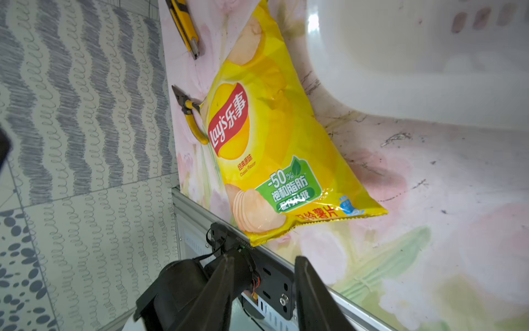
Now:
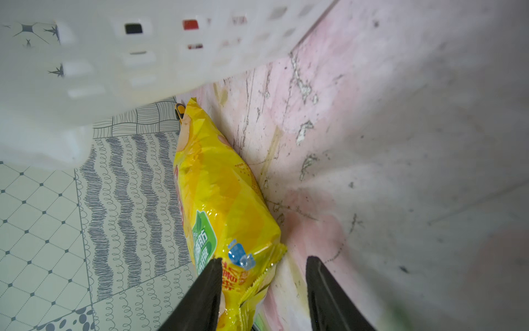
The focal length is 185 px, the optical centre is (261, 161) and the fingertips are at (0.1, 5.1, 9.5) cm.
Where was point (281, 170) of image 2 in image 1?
[359, 132]
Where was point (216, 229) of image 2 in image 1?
[321, 181]
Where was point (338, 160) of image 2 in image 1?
[430, 145]
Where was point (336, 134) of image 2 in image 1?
[441, 129]
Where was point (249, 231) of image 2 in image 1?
[348, 188]
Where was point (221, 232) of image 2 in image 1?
[329, 186]
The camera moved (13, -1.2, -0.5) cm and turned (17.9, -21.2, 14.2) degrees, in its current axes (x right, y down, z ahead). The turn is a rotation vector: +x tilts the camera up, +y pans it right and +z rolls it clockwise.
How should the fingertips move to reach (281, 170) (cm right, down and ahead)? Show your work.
Match in image 1: (359, 132)
Lens distortion: small
Without the rotation = (359, 132) rotated by (-17.9, 21.2, -14.2) degrees = (462, 150)
Shift in x = 462 - 281 = 181 px
Pixels from centre = 462 - 261 = 201 px
Depth = (focal length * move right - pixels from centre * move ahead) / shift = (185 * 13 - 201 * (-0.5)) / 181 = (2405 - (-100.5)) / 181 = 2505.5 / 181 = 13.8 cm
Right of the camera = (x - centre x) * depth / focal length = (281 - 261) * 13.8 / 185 = 1.5 cm
Down from the camera = (y - centre y) * depth / focal length = (170 - 161) * 13.8 / 185 = 0.7 cm
From the fingertips = (right, down, depth) - fingertips = (1.5, 0.7, 13.8) - (0.1, 5.1, 9.5) = (1.4, -4.4, 4.3) cm
If I closed now, would that point be between the fingertips? no
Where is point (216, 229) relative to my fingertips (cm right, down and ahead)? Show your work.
Match in image 1: (321, 181)
Lens distortion: small
Without the rotation = (321, 181) rotated by (-17.9, 21.2, -14.2) degrees = (435, 225)
Shift in x = 435 - 216 = 219 px
Pixels from centre = 435 - 261 = 174 px
Depth = (focal length * move right - pixels from centre * move ahead) / shift = (185 * 13 - 174 * (-0.5)) / 219 = (2405 - (-87)) / 219 = 2492 / 219 = 11.4 cm
Right of the camera ~ -2.8 cm
Down from the camera ~ 3.9 cm
From the fingertips = (right, down, depth) - fingertips = (-2.8, 3.9, 11.4) - (0.1, 5.1, 9.5) = (-2.9, -1.2, 1.9) cm
If I closed now, would that point be between the fingertips? no
